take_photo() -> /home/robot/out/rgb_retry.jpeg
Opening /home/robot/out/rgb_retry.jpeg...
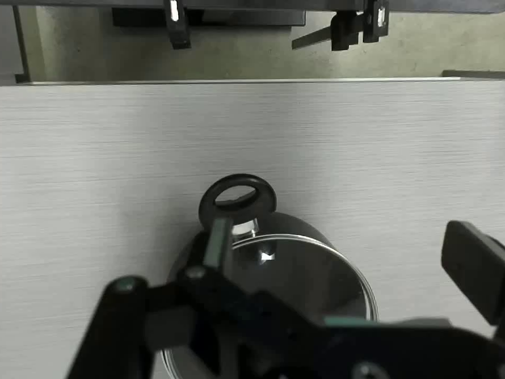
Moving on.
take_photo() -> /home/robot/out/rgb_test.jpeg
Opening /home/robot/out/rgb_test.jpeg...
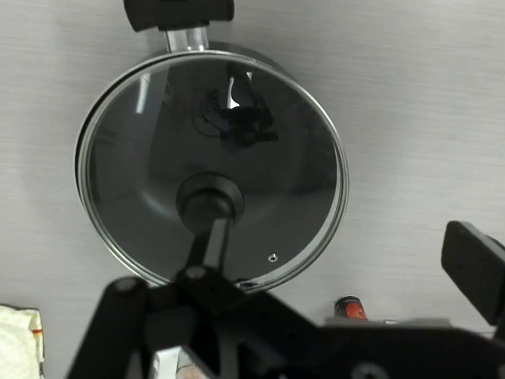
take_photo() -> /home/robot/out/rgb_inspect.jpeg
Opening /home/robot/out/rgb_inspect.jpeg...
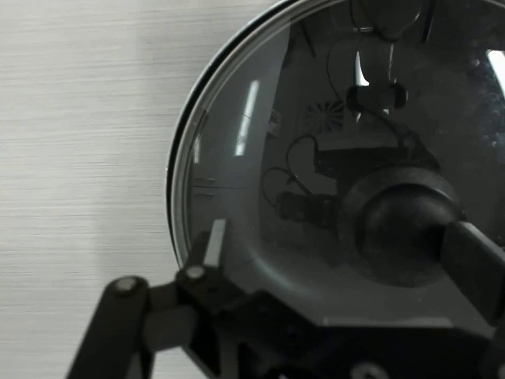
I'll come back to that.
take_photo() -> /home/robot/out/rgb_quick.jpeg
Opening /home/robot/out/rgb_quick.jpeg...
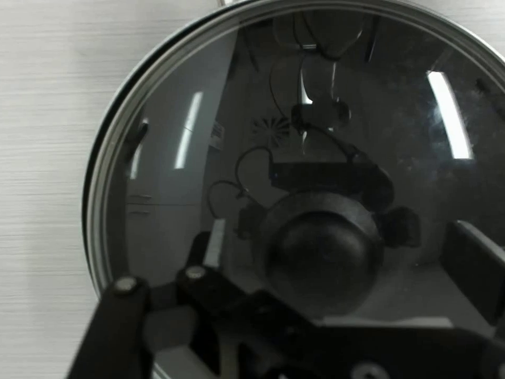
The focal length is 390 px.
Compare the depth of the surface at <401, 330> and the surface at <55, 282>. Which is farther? the surface at <55, 282>
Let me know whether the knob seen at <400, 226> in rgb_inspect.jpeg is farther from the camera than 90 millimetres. yes
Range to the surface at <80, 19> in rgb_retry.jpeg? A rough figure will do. 1321 millimetres
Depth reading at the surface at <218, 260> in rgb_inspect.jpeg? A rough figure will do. 126 millimetres
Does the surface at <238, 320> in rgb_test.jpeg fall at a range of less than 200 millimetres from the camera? yes
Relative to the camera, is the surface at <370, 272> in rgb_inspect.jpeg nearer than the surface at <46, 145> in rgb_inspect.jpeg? yes
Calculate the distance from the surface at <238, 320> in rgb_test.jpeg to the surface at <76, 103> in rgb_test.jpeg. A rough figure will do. 424 millimetres
